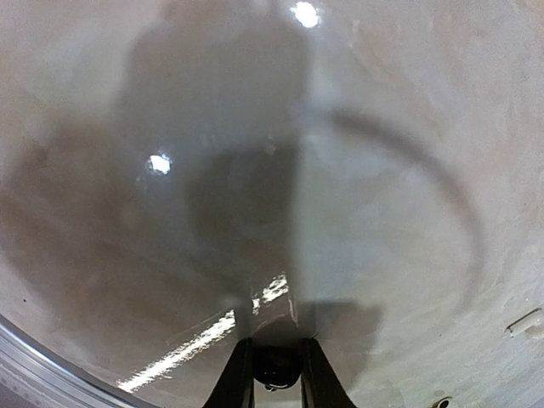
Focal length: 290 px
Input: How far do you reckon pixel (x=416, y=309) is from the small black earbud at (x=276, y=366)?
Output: 5 centimeters.
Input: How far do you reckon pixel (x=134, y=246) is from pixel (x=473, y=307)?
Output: 13 centimeters.
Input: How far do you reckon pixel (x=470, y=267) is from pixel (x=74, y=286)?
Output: 13 centimeters.
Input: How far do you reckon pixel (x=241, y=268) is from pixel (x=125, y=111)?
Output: 5 centimeters.
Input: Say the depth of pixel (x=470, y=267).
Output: 8 centimeters.
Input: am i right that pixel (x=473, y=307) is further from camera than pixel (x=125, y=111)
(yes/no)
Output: Yes.
